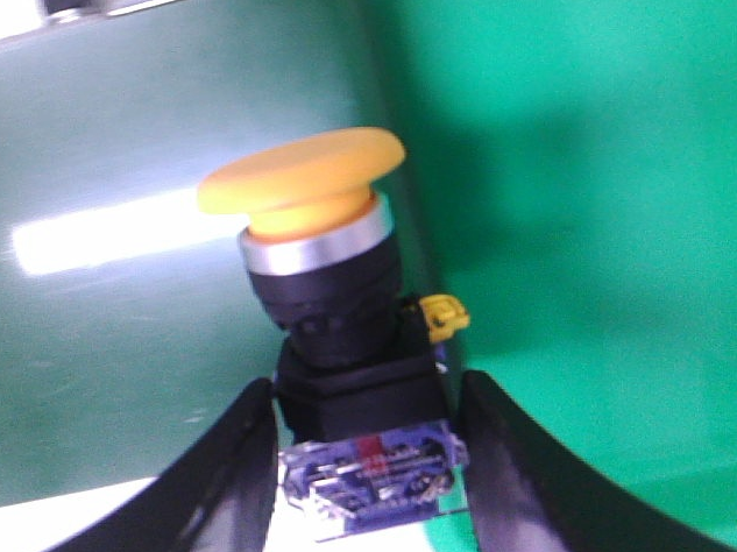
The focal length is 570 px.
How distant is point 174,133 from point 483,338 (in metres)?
0.137

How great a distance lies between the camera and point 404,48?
0.208 metres

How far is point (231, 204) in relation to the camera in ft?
0.320

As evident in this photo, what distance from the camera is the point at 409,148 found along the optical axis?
21.7 centimetres

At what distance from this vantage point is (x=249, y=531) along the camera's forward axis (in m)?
0.069

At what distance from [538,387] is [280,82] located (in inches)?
6.03

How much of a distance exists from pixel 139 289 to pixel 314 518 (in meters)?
0.105

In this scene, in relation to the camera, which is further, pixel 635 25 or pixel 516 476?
pixel 635 25

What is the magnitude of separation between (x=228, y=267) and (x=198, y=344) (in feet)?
0.088

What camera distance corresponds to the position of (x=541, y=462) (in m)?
0.081

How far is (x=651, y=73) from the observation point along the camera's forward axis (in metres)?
0.210

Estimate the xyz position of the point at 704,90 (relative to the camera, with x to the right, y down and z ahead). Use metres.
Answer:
(0.124, -0.069, 0.210)

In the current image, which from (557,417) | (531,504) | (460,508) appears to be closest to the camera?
(531,504)

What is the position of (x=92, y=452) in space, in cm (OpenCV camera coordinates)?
(-9.1, 5.8, 19.1)

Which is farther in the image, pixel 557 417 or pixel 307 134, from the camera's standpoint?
pixel 557 417

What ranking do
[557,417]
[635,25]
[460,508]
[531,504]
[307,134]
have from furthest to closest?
[557,417], [635,25], [307,134], [460,508], [531,504]

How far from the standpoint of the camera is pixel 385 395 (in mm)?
106

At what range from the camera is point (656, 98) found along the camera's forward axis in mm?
212

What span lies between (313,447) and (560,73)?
0.558 feet

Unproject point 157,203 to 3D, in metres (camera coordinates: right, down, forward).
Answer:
(-0.066, -0.023, 0.179)

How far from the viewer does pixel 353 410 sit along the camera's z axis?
0.346 feet

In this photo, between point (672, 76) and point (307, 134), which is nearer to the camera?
point (307, 134)

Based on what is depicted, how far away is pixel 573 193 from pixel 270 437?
0.169m
